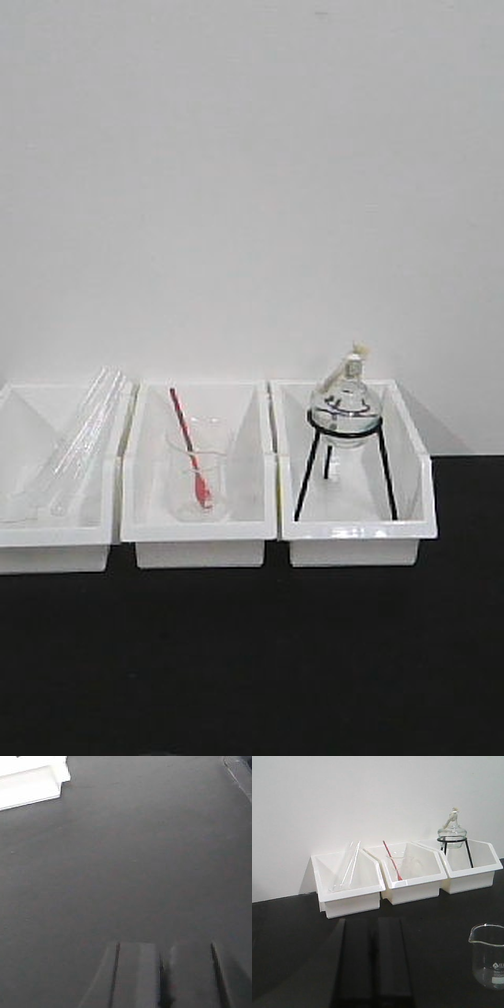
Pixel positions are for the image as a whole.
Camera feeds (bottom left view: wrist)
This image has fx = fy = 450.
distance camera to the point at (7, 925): 0.397 m
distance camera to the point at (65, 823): 0.534 m
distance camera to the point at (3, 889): 0.448 m
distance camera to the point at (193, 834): 0.438 m
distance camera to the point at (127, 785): 0.575 m
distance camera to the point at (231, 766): 0.528 m
